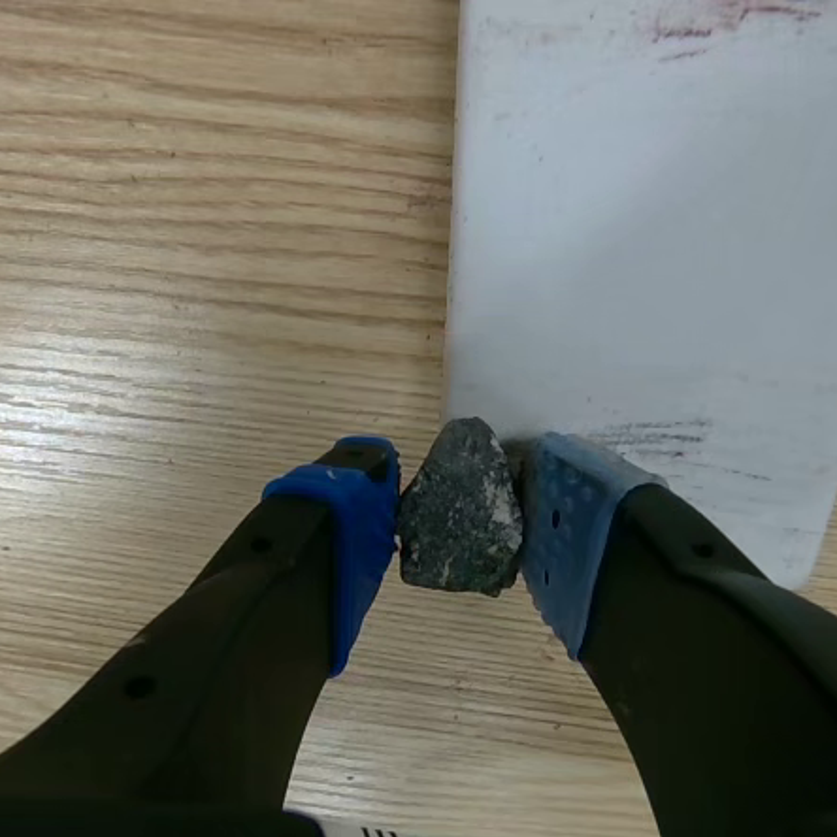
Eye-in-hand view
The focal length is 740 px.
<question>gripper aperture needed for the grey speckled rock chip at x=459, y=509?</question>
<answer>approximately 2.1 centimeters</answer>
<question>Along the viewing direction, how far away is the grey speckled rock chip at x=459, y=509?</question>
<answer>approximately 12.6 centimeters</answer>
